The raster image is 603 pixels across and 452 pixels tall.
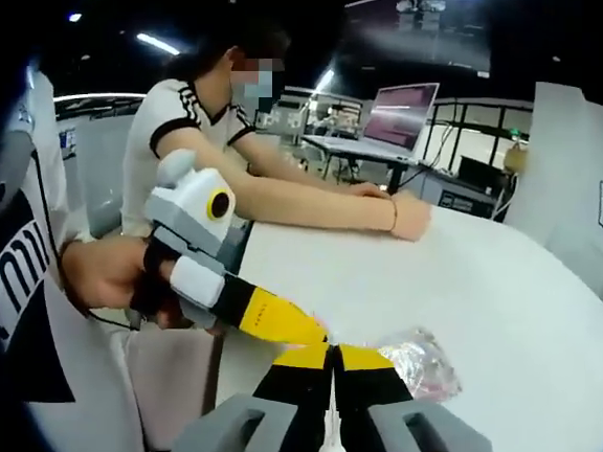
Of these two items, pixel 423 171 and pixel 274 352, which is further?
pixel 423 171

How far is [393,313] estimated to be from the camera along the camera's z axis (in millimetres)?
198

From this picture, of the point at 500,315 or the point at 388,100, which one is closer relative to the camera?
the point at 500,315

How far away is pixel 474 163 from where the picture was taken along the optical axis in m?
2.469

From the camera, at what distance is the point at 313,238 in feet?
1.066

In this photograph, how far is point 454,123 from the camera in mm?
3299

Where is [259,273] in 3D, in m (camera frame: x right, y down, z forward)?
(-0.047, 0.051, 0.234)

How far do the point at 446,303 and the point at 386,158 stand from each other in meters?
0.408

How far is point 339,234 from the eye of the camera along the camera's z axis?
345mm

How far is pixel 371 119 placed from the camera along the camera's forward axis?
752 millimetres

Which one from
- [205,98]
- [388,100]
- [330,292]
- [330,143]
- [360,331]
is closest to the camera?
[360,331]

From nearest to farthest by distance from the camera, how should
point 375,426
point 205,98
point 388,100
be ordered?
point 375,426
point 205,98
point 388,100

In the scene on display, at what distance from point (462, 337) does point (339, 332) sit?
13.7 centimetres

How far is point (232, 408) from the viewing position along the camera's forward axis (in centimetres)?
4.7

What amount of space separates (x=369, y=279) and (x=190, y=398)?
11.83 inches

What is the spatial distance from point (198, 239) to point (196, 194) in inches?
1.23

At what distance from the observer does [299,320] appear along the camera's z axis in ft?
0.397

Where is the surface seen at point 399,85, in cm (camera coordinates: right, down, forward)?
(31.5, -49.3, 59.2)

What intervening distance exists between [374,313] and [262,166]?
1.551ft

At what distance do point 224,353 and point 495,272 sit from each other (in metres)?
0.455

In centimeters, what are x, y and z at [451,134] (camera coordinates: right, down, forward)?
(293.1, -193.1, 342.0)

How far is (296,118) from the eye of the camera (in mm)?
4646

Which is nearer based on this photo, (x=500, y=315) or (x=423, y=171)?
(x=500, y=315)
